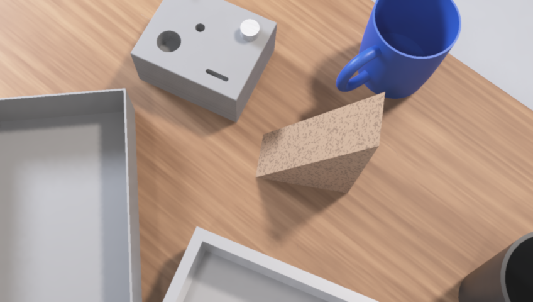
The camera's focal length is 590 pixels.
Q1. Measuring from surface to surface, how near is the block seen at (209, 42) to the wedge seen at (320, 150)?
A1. 1.0 inches.

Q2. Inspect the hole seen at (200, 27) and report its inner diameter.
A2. 0.3 inches.

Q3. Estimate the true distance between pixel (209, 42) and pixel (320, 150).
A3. 5.4 inches.

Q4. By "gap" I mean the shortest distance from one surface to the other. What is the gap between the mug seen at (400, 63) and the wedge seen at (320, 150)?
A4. 1.5 inches.

